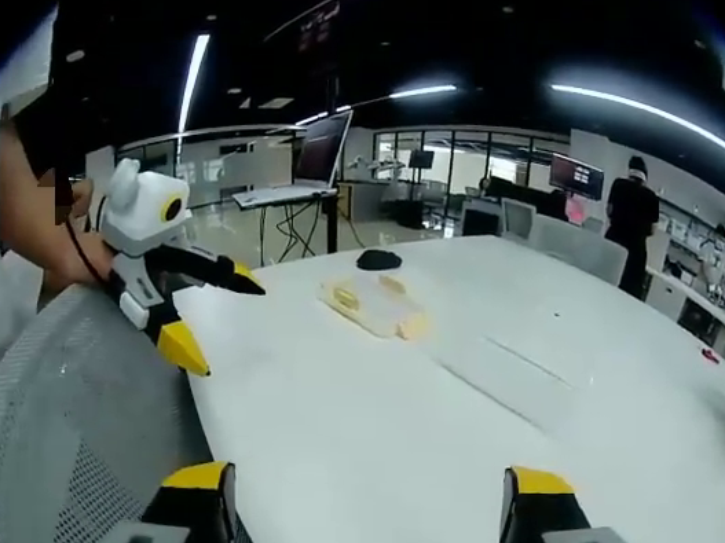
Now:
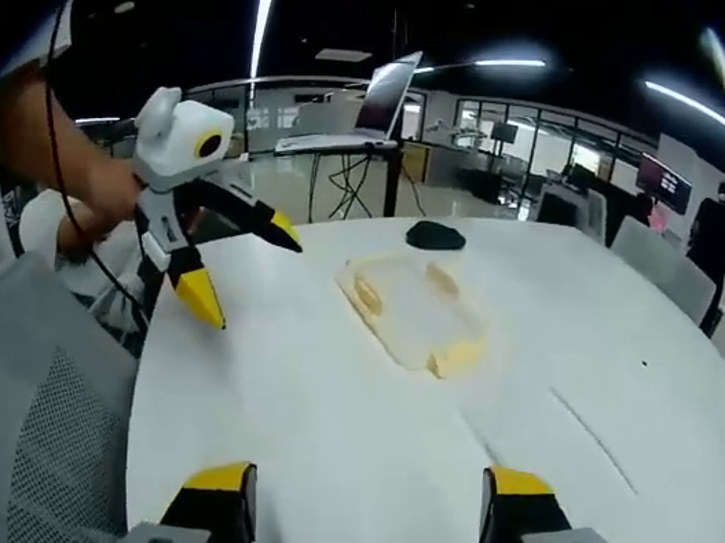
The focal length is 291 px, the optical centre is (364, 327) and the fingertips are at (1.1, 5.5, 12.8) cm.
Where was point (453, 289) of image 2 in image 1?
[401, 288]
